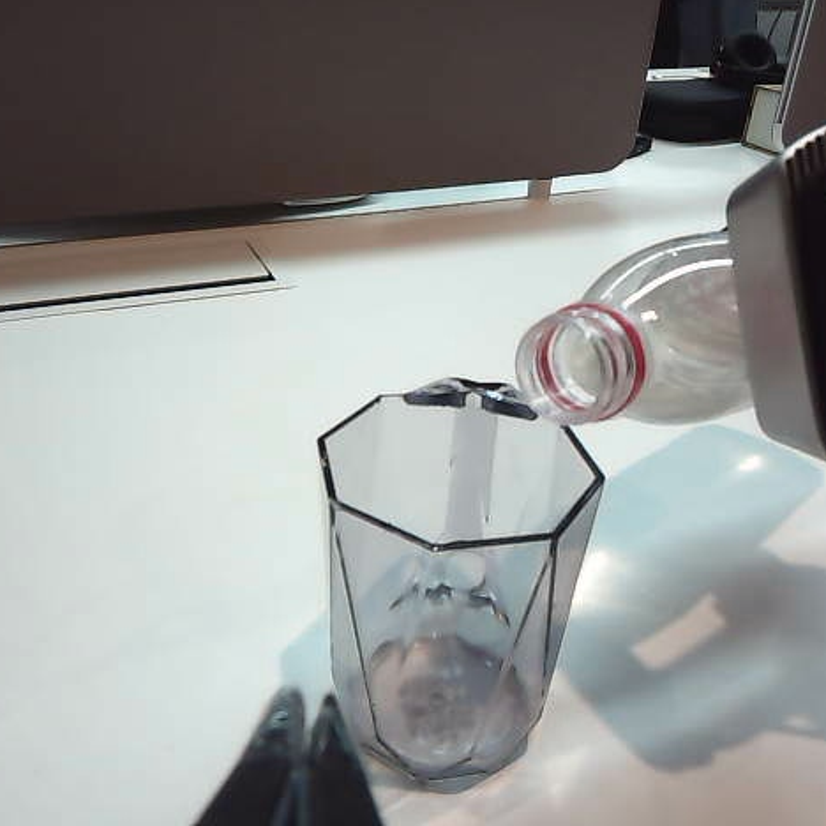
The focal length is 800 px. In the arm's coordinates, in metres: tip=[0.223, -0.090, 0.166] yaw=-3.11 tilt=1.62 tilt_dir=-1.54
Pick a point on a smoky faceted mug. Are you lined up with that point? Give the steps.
Smoky faceted mug: pixel (452, 597)
Spot straight below the gripper: below the picture
Error right in the picture ≈ 0.025 m
Error up in the picture ≈ 0.096 m
Picture right, in the arm's axes = (cos(yaw), sin(yaw)) = (cos(-3.11), sin(-3.11)) = (-1.000, -0.032)
Picture up, in the arm's axes = (-sin(yaw), cos(yaw)) = (0.032, -1.000)
Move = error right × picture right + error up × picture up = 0.025 × (-1.000, -0.032) + 0.096 × (0.032, -1.000) = (-0.022, -0.097) m
New position = tip + move = (0.223, -0.090) + (-0.022, -0.097) = (0.201, -0.187) m
Distance to move = √((-0.022)² + (-0.097)²) = 0.099 m
Lined up (within 0.02 m)? 0.099 ≥ 0.02, so no
